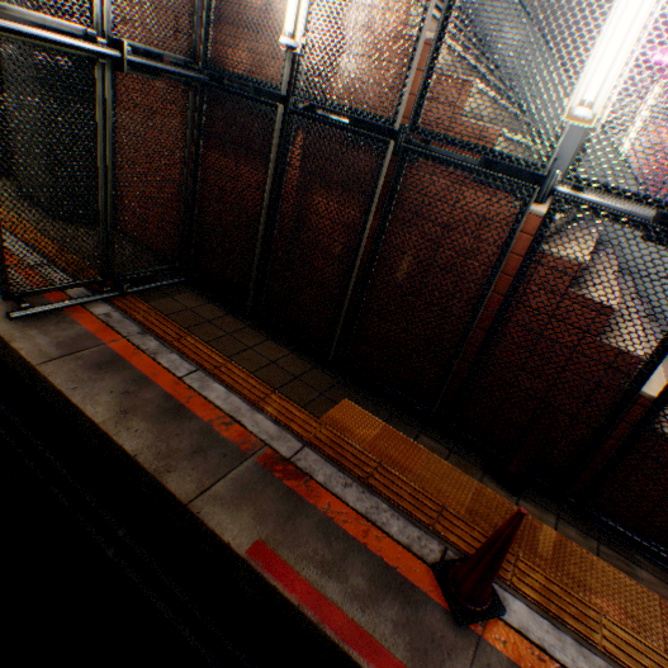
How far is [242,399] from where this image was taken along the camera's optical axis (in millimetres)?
3894

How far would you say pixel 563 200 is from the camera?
293cm

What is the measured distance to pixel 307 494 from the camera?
3159 millimetres

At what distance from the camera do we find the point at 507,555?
3.09 metres

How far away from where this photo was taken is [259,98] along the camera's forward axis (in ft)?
13.8

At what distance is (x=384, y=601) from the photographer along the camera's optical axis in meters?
2.60

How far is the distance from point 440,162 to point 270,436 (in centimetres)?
274

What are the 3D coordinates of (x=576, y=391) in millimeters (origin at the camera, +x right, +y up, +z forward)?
(1971, -465, 3243)

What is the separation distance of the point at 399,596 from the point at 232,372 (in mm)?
2517

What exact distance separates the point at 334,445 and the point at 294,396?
722mm

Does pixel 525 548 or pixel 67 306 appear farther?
pixel 67 306

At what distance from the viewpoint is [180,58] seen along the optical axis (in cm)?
441

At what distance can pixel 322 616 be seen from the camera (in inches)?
96.2

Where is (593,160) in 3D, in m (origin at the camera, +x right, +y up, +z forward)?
(3.99, 2.66, 6.10)

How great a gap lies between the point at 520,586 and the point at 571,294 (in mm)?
2262

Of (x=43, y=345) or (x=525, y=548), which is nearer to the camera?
(x=525, y=548)

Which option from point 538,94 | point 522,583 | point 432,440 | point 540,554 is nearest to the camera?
point 522,583

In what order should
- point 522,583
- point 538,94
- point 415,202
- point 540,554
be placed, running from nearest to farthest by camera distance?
point 522,583 → point 540,554 → point 415,202 → point 538,94

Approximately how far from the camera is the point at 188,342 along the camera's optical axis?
4453mm

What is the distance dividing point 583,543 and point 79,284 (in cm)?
566

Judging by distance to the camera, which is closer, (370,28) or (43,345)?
(370,28)

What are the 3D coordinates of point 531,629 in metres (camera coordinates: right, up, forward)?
(1.31, -1.95, 2.65)

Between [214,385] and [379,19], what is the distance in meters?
3.48
